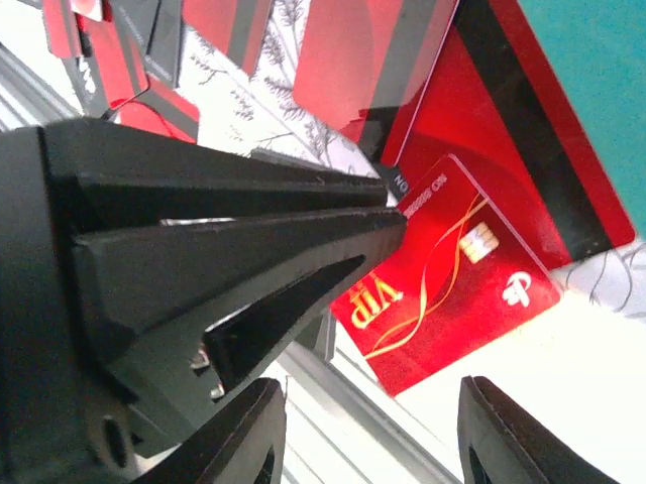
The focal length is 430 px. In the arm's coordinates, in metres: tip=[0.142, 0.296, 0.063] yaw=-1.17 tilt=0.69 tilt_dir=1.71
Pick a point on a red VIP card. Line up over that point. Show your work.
Red VIP card: pixel (456, 289)
Spot straight below the gripper: (488, 314)
Error right in the image: about -0.012 m
Error up in the image: about 0.006 m
Image right, in the arm's axes = (cos(yaw), sin(yaw)) = (cos(-1.17), sin(-1.17)) = (0.390, -0.921)
Image up, in the arm's axes = (-sin(yaw), cos(yaw)) = (0.921, 0.390)
Move = error right * image right + error up * image up = -0.012 * (0.390, -0.921) + 0.006 * (0.921, 0.390) = (0.001, 0.013) m
Goal = tip + move = (0.142, 0.296) + (0.001, 0.013) = (0.143, 0.309) m
Distance to move = sqrt(0.001^2 + 0.013^2) = 0.013 m
Lined up before moving (within 0.02 m)? 0.013 < 0.02, so yes
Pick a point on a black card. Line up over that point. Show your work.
Black card: pixel (163, 55)
Spot straight below the gripper: (488, 314)
Error right in the image: about -0.178 m
Error up in the image: about 0.094 m
Image right, in the arm's axes = (cos(yaw), sin(yaw)) = (cos(-1.17), sin(-1.17)) = (0.390, -0.921)
Image up, in the arm's axes = (-sin(yaw), cos(yaw)) = (0.921, 0.390)
Move = error right * image right + error up * image up = -0.178 * (0.390, -0.921) + 0.094 * (0.921, 0.390) = (0.017, 0.201) m
Goal = tip + move = (0.142, 0.296) + (0.017, 0.201) = (0.159, 0.497) m
Distance to move = sqrt(0.017^2 + 0.201^2) = 0.202 m
Lined up before moving (within 0.02 m)? 0.202 >= 0.02, so no
